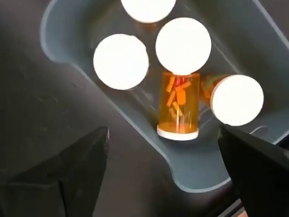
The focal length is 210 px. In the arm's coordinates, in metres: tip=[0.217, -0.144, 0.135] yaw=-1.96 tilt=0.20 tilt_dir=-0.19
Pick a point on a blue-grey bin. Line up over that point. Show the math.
Blue-grey bin: at (73, 25)
Spot straight below the gripper: (162, 99)
Gap right in the image ≈ -0.083 m
Gap up in the image ≈ 0.073 m
Image right, in the arm's axes = (cos(yaw), sin(yaw)) = (cos(-1.96), sin(-1.96)) = (-0.379, -0.925)
Image up, in the arm's axes = (-sin(yaw), cos(yaw)) = (0.925, -0.379)
Move = gap right × image right + gap up × image up = -0.083 × (-0.379, -0.925) + 0.073 × (0.925, -0.379) = (0.099, 0.049) m
Target = tip + move = (0.217, -0.144) + (0.099, 0.049) = (0.316, -0.095) m
Length of the move = √(0.099² + 0.049²) = 0.110 m
Lined up to begin with (within 0.02 m)? 0.110 ≥ 0.02, so no
